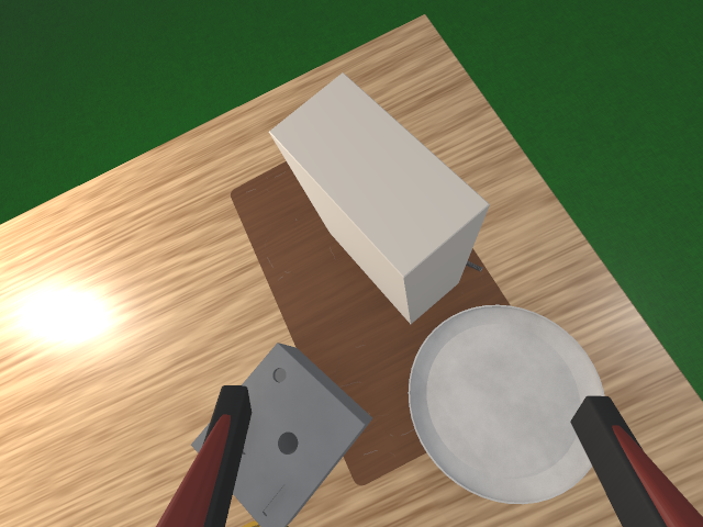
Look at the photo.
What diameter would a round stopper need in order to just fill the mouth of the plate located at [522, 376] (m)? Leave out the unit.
0.21

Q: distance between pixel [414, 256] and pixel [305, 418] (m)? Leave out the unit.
0.24

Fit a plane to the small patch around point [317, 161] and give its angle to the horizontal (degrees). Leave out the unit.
0

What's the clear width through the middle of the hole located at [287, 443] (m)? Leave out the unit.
0.02

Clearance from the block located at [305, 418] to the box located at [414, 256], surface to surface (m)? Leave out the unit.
0.12

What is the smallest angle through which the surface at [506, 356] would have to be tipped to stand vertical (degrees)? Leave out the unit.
90

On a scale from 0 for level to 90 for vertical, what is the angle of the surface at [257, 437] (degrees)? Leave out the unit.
0

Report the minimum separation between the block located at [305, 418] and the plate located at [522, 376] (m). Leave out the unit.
0.05

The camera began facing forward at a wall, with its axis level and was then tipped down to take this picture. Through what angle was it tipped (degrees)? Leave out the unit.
71

